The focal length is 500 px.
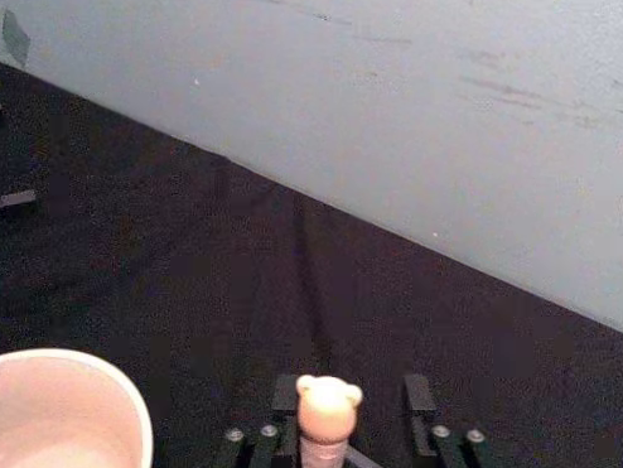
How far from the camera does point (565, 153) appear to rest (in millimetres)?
354

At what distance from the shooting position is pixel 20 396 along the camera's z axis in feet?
0.889

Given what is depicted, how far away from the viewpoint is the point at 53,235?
450mm

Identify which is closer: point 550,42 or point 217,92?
point 550,42

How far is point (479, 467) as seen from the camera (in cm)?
12.7

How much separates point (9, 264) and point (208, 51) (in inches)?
10.61

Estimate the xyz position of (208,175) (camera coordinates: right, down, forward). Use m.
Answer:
(-0.108, -0.061, 0.530)

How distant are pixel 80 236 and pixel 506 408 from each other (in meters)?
0.378

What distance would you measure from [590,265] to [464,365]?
0.438ft

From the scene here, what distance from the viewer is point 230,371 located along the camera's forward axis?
347 millimetres

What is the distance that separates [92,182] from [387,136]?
30.5 cm

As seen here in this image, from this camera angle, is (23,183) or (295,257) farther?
(23,183)

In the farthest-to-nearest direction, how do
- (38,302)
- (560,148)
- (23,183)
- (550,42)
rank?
1. (23,183)
2. (38,302)
3. (560,148)
4. (550,42)

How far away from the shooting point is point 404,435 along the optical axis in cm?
31.5

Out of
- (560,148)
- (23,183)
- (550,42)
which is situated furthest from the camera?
(23,183)

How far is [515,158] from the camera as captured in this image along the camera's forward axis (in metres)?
0.378

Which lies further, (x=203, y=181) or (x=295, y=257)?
(x=203, y=181)

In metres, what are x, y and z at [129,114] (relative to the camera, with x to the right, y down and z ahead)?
(-0.228, -0.150, 0.629)

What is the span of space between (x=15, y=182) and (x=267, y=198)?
262mm

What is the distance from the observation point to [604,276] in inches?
15.11

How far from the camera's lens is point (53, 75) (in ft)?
2.234

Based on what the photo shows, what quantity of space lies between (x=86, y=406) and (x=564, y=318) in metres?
0.355

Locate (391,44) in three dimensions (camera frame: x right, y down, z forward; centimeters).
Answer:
(6.3, -14.9, 38.9)
